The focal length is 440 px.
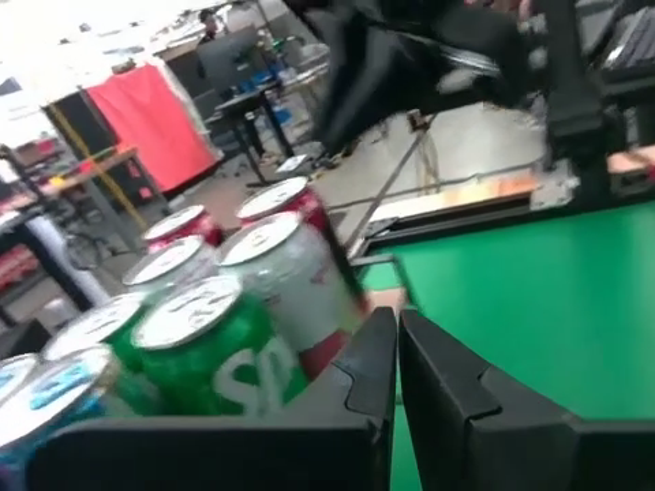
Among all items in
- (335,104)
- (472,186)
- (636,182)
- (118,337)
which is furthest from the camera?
(472,186)

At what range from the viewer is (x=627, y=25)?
3.213ft

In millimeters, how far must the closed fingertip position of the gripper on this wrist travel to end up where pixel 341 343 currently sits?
172

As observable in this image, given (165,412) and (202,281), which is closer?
(165,412)

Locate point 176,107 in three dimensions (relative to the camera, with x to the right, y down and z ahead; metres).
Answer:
(-1.737, -1.604, 5.239)

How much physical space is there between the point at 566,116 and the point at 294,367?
1.663 ft

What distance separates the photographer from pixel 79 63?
16.041 ft

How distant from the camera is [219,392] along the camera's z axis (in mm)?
200

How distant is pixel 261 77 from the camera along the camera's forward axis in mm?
4064

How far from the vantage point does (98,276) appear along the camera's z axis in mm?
3470

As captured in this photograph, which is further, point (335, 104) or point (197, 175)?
point (197, 175)

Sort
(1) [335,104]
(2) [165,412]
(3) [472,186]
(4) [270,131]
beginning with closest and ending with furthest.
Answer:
1. (2) [165,412]
2. (1) [335,104]
3. (3) [472,186]
4. (4) [270,131]

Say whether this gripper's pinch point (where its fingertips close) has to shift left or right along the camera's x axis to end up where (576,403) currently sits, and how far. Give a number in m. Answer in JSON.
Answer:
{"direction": "right", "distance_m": 0.204}

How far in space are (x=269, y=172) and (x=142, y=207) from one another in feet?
4.152

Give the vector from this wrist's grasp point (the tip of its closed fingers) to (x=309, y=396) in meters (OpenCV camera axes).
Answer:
(-0.020, 0.002, -0.045)

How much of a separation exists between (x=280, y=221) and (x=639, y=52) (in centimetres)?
88.7

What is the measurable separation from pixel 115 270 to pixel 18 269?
775mm

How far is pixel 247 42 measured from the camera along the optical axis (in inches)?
155.02

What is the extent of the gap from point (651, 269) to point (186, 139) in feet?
17.748

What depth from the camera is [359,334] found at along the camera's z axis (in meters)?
0.088

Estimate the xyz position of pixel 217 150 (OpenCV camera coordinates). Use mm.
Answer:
(-1341, -1167, 5546)

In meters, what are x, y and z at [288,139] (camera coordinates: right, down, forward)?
(-0.419, -1.166, 4.927)

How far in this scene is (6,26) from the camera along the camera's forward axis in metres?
4.528

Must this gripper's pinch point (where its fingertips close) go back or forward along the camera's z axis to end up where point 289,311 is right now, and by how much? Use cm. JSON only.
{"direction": "forward", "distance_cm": 14.2}

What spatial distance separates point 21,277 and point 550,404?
14.826ft

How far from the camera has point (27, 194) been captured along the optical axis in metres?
3.093

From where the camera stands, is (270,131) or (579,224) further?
(270,131)
